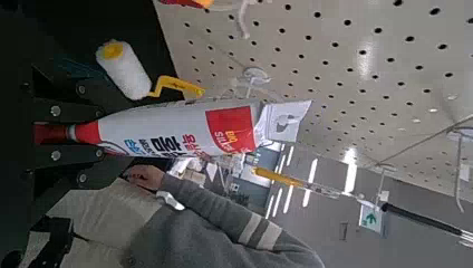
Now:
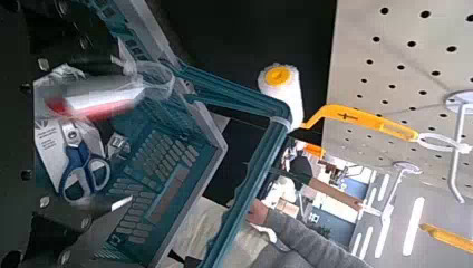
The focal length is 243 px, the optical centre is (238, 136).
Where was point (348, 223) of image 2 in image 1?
[264, 188]
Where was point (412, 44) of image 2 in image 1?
[208, 31]
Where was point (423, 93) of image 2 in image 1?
[231, 68]
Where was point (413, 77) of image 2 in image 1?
[220, 56]
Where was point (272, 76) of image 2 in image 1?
[109, 51]
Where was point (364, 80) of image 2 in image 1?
[194, 57]
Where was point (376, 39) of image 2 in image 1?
[186, 25]
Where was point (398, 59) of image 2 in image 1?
[206, 42]
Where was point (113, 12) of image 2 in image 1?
out of view
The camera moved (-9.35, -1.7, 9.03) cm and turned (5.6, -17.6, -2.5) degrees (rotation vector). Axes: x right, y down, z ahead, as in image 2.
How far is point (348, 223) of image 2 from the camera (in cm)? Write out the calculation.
In image 1: (264, 188)
Lens distortion: small
Corrected for the turn = (264, 188) rotated by (-5.6, 17.6, 2.5) degrees = (343, 222)
Disparity in x = 343 − 348 = -5 px, too small to triangulate
Depth ≈ 474.6 cm
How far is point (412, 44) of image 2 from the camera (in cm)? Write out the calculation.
In image 1: (208, 31)
Lens distortion: small
Corrected for the turn = (208, 31) rotated by (-5.6, 17.6, 2.5) degrees = (287, 58)
Disparity in x = 287 − 412 = -125 px
Pixels from centre = 287 − 238 = 49 px
Depth = (focal length × move right − pixels from centre × move ahead) ÷ disparity = (243 × (-9.35) − 49 × 9.03) ÷ (-125) = (-2272.05 − 442.47) ÷ (-125) = -2714.52 ÷ (-125) = 21.7 cm
